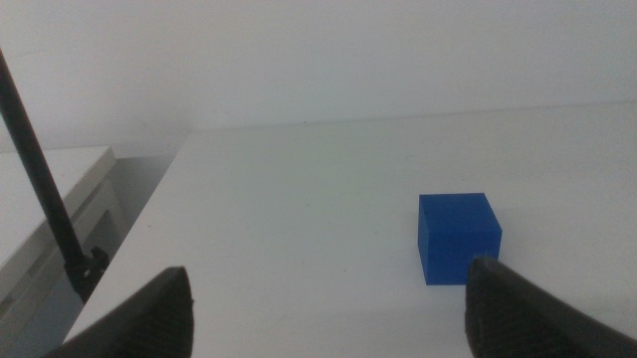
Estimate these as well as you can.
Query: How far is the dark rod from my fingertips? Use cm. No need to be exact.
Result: around 38 centimetres
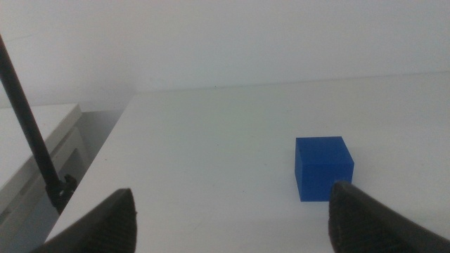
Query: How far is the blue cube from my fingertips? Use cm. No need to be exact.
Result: around 21 centimetres
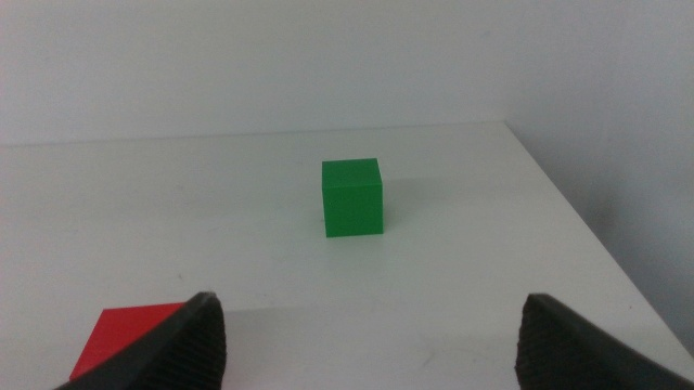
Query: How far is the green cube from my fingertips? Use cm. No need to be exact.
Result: around 29 centimetres
